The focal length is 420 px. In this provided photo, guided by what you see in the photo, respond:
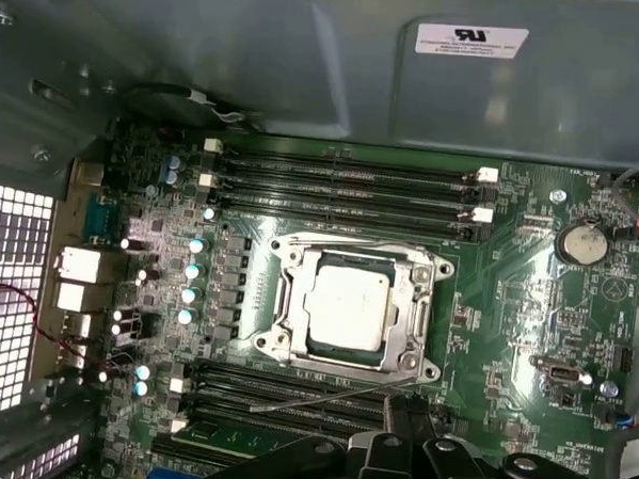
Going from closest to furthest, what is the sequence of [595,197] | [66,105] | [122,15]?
[122,15], [66,105], [595,197]

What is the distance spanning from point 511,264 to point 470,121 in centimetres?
8.1

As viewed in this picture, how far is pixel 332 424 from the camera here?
22.8cm

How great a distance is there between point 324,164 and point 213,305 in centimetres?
10.3

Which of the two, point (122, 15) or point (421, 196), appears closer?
point (122, 15)

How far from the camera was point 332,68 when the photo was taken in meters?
0.16

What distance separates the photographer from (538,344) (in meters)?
0.22

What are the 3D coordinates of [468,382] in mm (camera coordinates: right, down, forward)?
(78, 75, 222)

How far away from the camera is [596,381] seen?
21.4 cm

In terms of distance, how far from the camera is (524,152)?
0.22m

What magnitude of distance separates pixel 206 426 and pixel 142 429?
42 mm

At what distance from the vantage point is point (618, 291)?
0.22 m

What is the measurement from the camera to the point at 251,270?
242mm

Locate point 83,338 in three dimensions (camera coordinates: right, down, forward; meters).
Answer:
(-0.137, 0.058, 0.239)

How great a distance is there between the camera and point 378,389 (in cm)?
22.6

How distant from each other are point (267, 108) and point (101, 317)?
6.15 inches

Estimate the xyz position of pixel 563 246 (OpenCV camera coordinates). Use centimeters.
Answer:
(12.4, 0.4, 21.6)

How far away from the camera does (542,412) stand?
217mm

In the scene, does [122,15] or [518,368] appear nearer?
[122,15]

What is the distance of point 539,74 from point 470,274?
0.11 m

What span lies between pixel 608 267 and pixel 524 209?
5.0 centimetres

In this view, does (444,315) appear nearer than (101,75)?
No

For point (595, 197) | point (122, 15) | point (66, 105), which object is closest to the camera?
point (122, 15)
